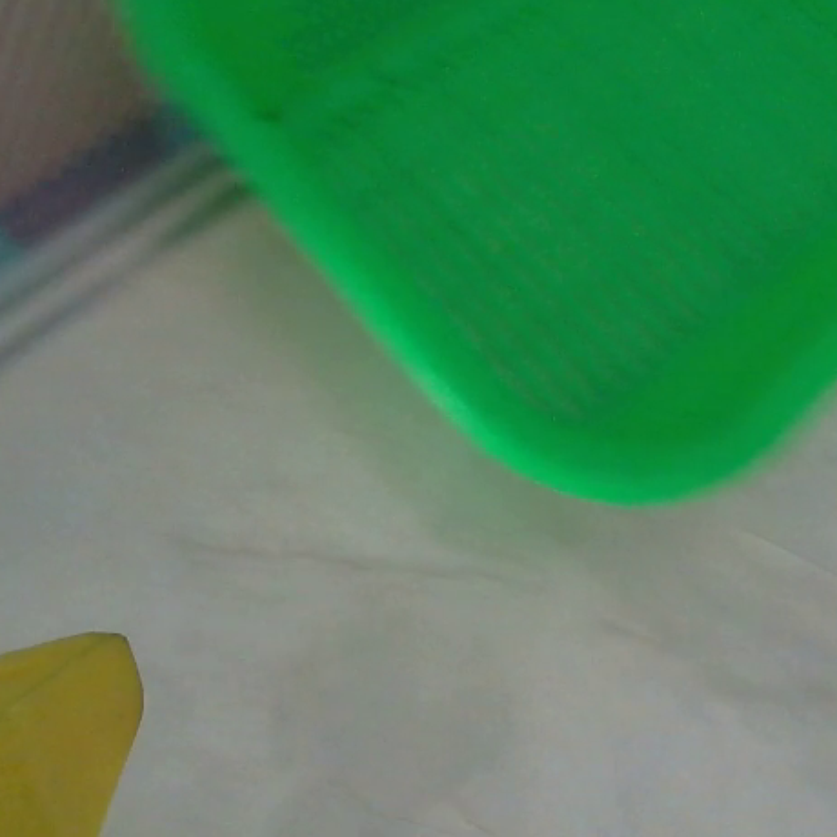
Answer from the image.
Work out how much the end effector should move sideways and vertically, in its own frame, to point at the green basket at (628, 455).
Right: 37 millimeters; down: 26 millimeters
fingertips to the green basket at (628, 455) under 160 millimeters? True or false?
True
